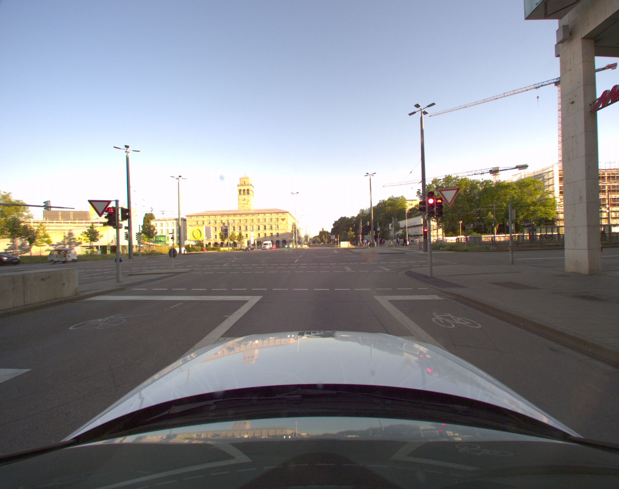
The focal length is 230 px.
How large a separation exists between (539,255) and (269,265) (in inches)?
817

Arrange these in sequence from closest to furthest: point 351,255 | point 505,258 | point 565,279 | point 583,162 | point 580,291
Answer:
point 580,291 < point 565,279 < point 583,162 < point 505,258 < point 351,255

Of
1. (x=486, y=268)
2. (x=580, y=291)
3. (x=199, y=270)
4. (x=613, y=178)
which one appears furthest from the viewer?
(x=613, y=178)

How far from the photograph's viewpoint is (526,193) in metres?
62.8

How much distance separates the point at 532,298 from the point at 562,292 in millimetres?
1783

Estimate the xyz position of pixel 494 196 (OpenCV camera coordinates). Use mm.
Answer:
(51283, -13127, 65554)

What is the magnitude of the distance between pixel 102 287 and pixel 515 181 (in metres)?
96.6

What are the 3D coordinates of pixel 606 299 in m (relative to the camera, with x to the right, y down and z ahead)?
(7.35, 1.39, 5.82)

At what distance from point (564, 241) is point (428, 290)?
7622 millimetres

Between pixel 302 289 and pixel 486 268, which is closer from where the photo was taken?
pixel 302 289

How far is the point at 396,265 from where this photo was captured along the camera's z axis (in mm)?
14762

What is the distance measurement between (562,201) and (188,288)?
15506mm

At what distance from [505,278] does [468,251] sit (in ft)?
52.8

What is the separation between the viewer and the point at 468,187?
74857 mm

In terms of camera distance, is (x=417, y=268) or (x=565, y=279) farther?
(x=417, y=268)

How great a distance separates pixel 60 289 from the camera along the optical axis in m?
6.29

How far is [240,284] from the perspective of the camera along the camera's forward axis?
8.87m

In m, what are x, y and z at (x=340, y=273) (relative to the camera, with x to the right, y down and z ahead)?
(1.32, 1.48, 11.29)

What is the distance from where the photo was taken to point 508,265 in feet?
41.4

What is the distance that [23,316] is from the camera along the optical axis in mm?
5035

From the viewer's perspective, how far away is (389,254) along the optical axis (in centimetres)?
2313

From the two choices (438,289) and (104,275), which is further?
(104,275)

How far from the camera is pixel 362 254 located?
79.7 ft
